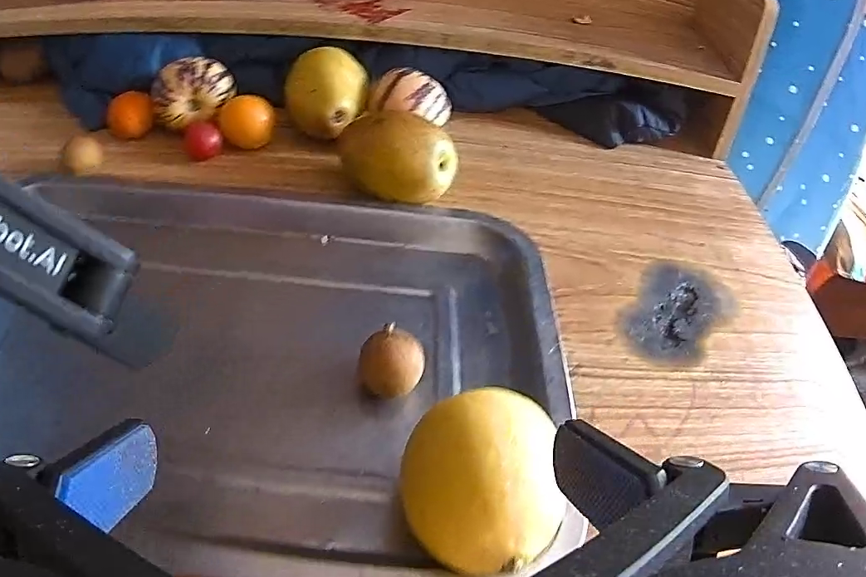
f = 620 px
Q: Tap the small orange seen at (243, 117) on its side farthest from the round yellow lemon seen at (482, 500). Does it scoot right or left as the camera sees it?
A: Right.
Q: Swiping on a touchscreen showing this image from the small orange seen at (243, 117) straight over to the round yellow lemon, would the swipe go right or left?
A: Right.
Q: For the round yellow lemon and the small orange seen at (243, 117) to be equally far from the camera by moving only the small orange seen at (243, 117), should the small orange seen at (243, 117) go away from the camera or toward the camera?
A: Toward the camera.
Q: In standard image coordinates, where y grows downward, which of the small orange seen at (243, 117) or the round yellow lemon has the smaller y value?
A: The small orange.
